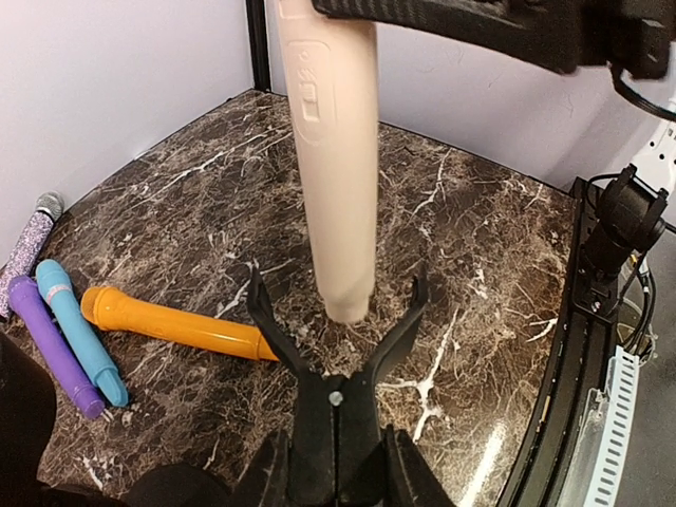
- Question for the scene: gripper goes 47 cm ahead in its facing direction — is the purple microphone located at 26,303 still beyond it? Return a boolean.
- False
- Whether the teal microphone located at 55,285 is to the gripper's right. Return a boolean.
- False
- Is the tool tip left of the purple microphone located at 26,303? Return a boolean.
- False
- how far do I still have to push forward to be even with the teal microphone located at 55,285
Answer in centimetres. No need to be exact. Tell me briefly.
- 24 cm more.
